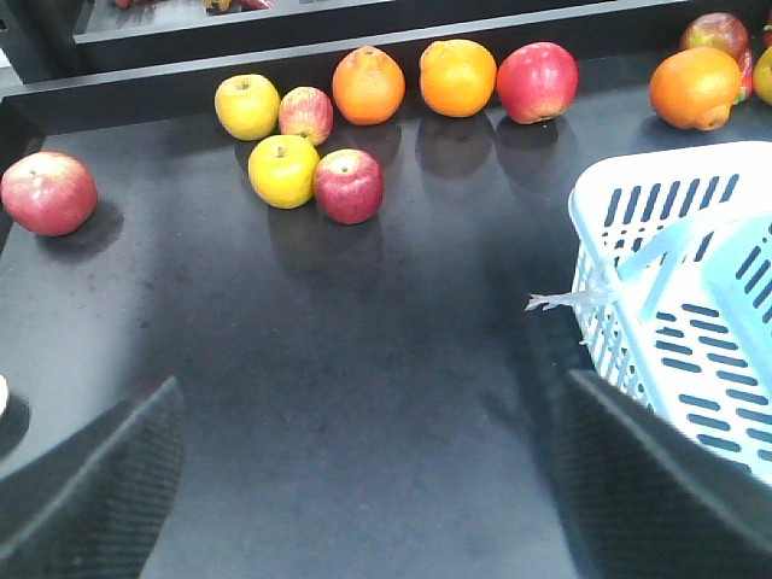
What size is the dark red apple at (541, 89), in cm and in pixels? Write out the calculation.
True span: about 8.7 cm
Edge pixels: (524, 46), (553, 117)
Span in the image = sqrt((553 - 524)^2 + (117 - 46)^2) = 77 px
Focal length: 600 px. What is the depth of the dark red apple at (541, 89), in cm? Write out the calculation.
Distance = focal length * true span / span in the image = 600 * 8.7 / 77 = 67.8 cm
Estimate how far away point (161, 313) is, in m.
0.597
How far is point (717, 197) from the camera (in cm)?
50.2
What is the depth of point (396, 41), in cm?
75.6
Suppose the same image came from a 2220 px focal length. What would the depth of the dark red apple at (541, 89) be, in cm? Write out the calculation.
Distance = focal length * true span / span in the image = 2220 * 8.7 / 77 = 250.8 cm
